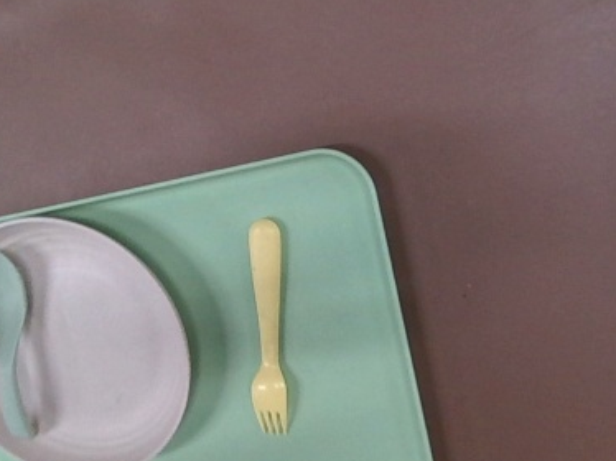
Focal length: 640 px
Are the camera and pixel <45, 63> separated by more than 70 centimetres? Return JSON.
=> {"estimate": false}
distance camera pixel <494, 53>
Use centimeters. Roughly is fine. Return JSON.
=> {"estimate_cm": 37}
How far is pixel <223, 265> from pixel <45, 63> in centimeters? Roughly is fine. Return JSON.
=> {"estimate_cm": 18}
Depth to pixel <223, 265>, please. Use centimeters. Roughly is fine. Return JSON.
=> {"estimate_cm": 44}
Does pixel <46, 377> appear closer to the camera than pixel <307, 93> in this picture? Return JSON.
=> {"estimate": false}
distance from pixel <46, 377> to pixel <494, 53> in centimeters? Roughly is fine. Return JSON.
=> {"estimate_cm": 39}
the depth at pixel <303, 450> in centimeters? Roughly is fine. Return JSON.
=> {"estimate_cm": 45}
